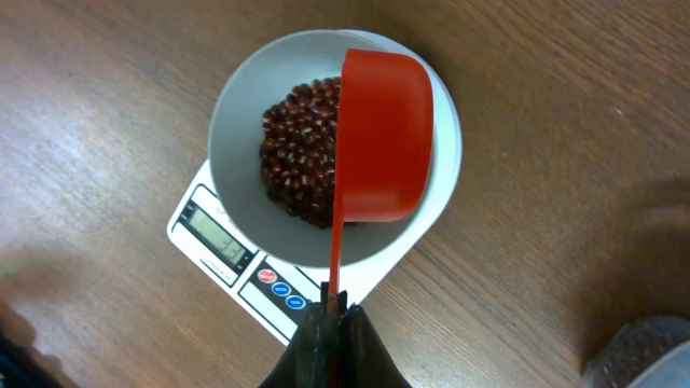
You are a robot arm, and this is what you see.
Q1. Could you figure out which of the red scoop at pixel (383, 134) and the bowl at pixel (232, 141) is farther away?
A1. the bowl

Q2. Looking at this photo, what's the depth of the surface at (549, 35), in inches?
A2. 8.8 in

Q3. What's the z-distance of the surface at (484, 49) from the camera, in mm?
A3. 233 mm

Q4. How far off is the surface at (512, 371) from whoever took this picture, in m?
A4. 0.252 m

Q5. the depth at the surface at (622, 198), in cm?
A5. 22.6 cm

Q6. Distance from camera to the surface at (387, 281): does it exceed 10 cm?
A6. yes

